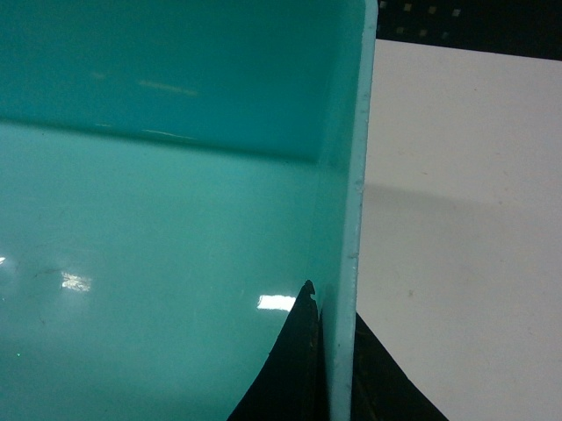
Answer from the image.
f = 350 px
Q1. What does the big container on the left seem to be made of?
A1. It seems to be made of smooth, shiny plastic.

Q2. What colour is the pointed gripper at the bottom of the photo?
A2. Black

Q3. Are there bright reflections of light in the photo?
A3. Yes, there are a few bright reflections on the shiny surface.

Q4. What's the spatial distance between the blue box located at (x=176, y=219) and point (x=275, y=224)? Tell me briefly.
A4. roughly 52 millimeters

